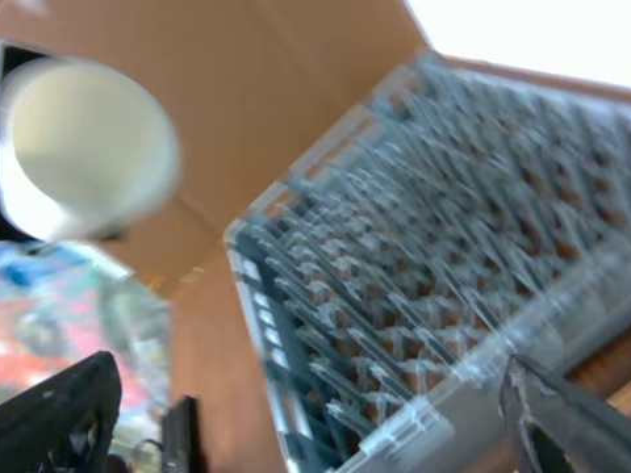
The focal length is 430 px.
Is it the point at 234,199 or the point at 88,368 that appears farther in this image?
the point at 234,199

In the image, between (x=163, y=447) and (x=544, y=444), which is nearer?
(x=544, y=444)

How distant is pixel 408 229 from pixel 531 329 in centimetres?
26.9

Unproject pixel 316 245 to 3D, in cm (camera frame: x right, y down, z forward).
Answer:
(0.1, 1.4, 69.9)

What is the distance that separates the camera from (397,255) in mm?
571

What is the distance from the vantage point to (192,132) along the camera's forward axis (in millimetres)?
837

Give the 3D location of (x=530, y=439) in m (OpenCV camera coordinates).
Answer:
(0.043, 0.041, 0.086)

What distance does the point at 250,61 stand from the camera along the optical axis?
0.807 m

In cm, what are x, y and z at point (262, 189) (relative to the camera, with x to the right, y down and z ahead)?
(-11.7, -10.2, 93.5)

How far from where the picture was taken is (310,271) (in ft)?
2.181

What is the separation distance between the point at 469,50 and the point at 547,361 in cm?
61.0

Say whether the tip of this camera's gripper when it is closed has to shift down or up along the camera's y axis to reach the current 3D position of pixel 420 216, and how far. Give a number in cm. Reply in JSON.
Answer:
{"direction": "up", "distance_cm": 6.2}

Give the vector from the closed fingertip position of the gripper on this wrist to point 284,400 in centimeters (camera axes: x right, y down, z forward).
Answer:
(-3.0, 13.5, 34.7)

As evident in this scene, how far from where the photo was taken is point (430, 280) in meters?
0.512

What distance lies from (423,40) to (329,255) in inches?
20.59

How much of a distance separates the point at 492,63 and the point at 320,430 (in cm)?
64.8

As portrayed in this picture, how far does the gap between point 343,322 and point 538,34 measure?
47.1cm

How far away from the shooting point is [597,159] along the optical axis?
467 mm

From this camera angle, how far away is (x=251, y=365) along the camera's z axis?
0.641 meters

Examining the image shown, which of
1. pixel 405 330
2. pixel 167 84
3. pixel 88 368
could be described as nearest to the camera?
pixel 88 368

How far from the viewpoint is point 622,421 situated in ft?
0.232

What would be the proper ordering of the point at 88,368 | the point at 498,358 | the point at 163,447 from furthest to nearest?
the point at 163,447, the point at 498,358, the point at 88,368

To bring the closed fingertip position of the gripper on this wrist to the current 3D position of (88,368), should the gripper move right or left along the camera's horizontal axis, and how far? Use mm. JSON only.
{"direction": "left", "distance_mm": 41}

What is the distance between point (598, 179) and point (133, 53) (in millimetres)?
737

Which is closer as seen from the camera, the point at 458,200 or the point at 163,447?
the point at 458,200

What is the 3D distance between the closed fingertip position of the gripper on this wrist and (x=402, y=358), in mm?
397

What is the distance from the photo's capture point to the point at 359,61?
2.832ft
